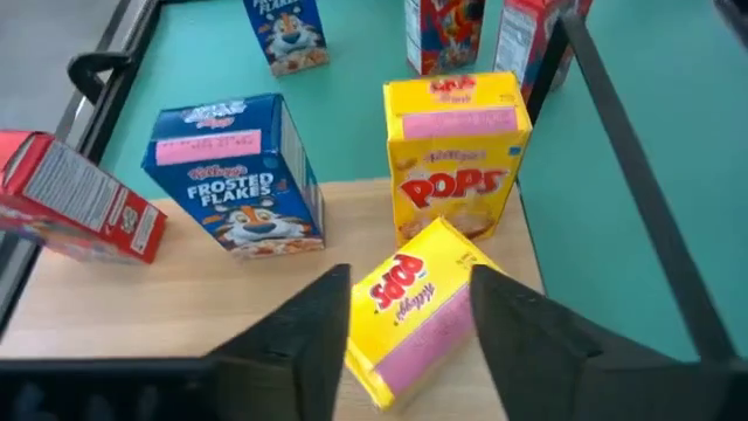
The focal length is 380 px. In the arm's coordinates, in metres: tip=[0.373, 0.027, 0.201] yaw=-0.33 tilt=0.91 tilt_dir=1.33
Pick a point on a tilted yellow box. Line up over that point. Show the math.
Tilted yellow box: at (422, 310)
Spot straight below the gripper: (416, 315)
Error right in the image: about 0.003 m
Error up in the image: about 0.001 m
Image right, in the arm's axes = (cos(yaw), sin(yaw)) = (cos(-0.33), sin(-0.33)) = (0.946, -0.324)
Image up, in the arm's axes = (-sin(yaw), cos(yaw)) = (0.324, 0.946)
Move = error right * image right + error up * image up = 0.003 * (0.946, -0.324) + 0.001 * (0.324, 0.946) = (0.003, 0.000) m
New position = tip + move = (0.373, 0.027) + (0.003, 0.000) = (0.376, 0.027) m
Distance to move = sqrt(0.003^2 + 0.000^2) = 0.003 m
Lined up to begin with (within 0.02 m)? 0.003 < 0.02, so yes
